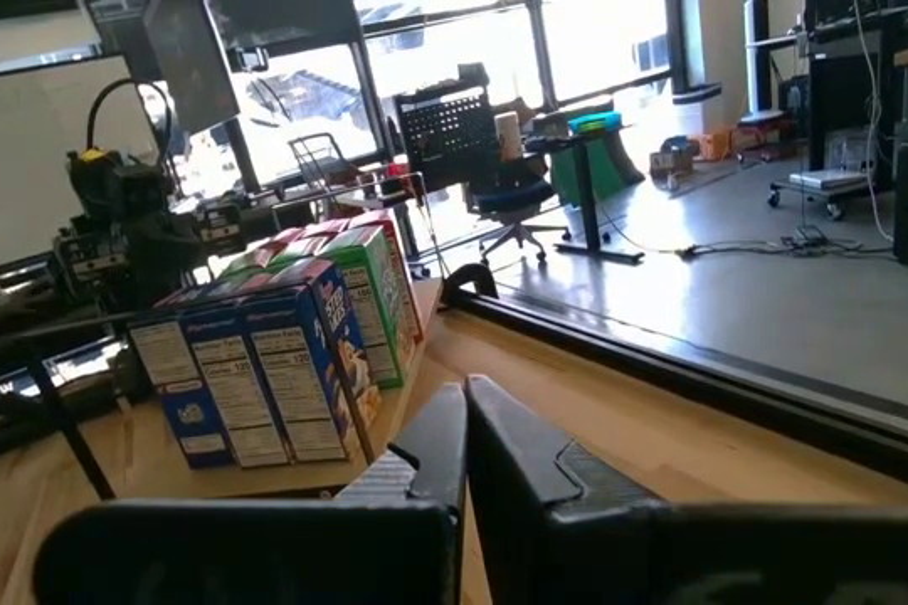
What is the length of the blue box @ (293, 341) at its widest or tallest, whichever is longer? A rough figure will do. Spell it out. thirteen centimetres
